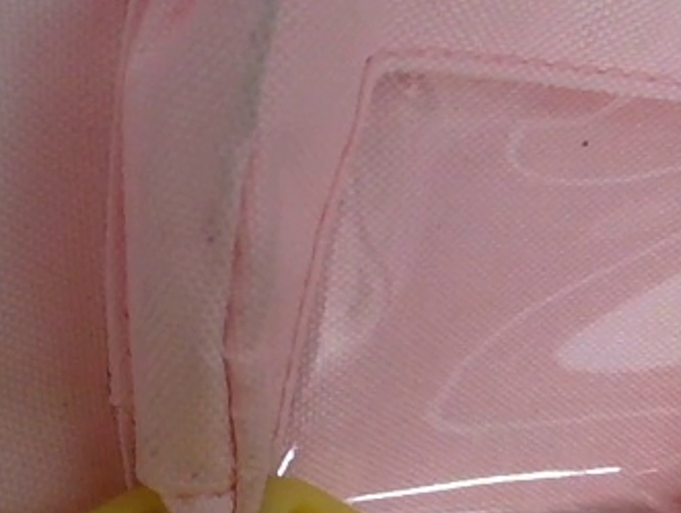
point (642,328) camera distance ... 12 centimetres.
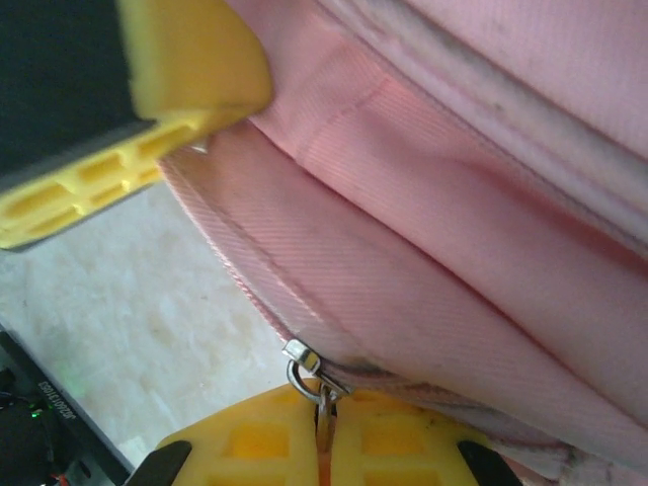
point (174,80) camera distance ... 6 centimetres.
